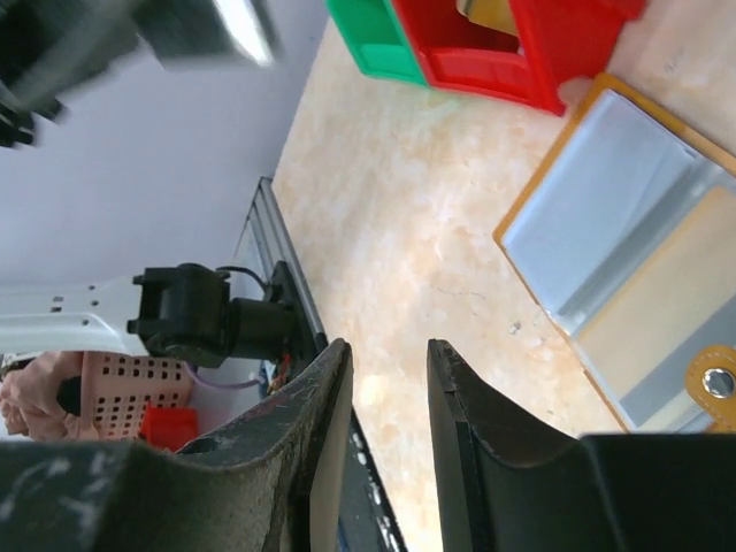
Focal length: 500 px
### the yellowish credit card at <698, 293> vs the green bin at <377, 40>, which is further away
The green bin.

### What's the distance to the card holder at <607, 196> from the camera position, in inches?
Around 8.4 inches.

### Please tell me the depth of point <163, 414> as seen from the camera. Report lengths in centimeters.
Around 84.7 centimeters.

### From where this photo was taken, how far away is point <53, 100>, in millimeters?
Around 187 millimeters.

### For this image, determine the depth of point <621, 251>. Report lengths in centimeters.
Around 20.3 centimeters.

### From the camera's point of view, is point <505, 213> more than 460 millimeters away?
Nope.

